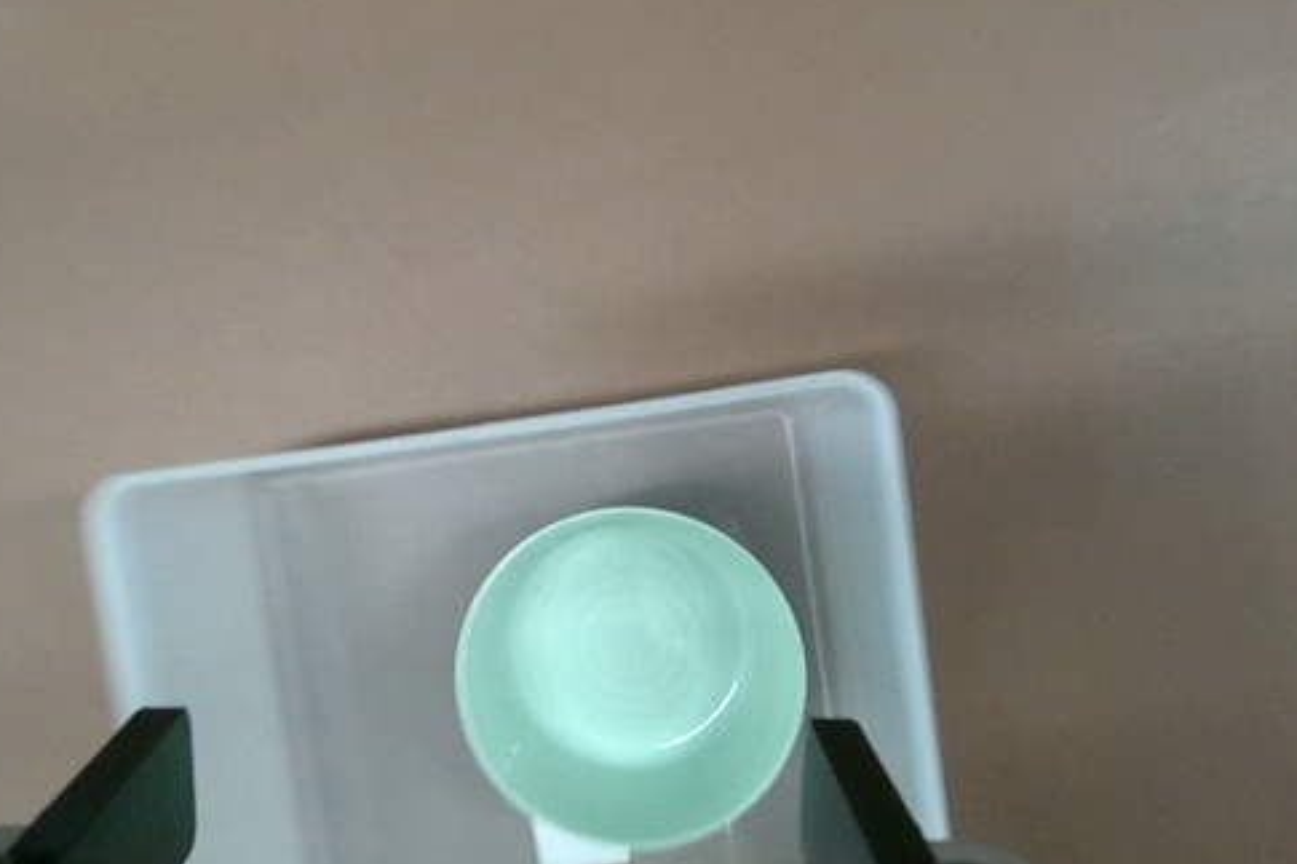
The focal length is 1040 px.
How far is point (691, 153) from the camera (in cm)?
39.5
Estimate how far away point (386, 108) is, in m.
0.402
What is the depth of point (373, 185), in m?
0.403
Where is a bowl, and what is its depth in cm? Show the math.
Pixel: (629, 675)
Edges: (465, 735), (795, 625)
Size in pixels = sqrt((795 - 465)^2 + (735 - 625)^2) = 348 px
Actual size ≈ 12.4 cm
Depth = focal length * actual size / size in pixels = 1040 * 12.4 / 348 = 37.1 cm
